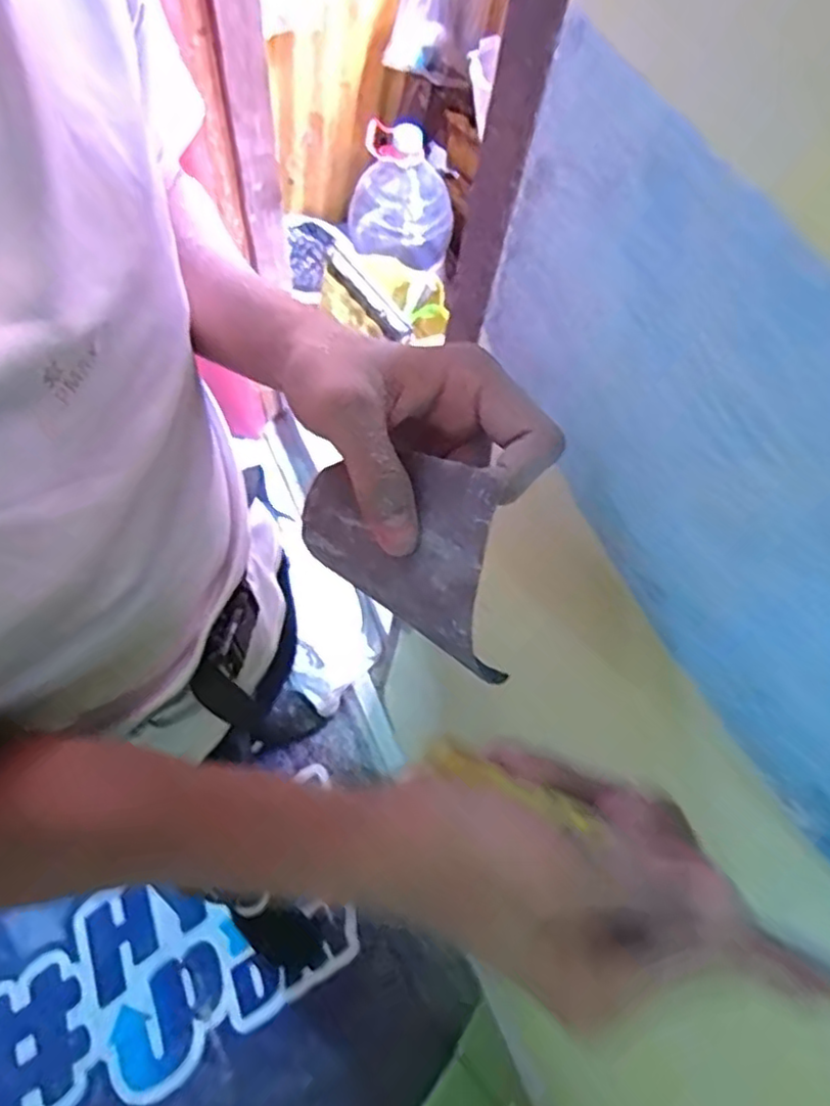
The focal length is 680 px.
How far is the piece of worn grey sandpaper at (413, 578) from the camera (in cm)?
27.3
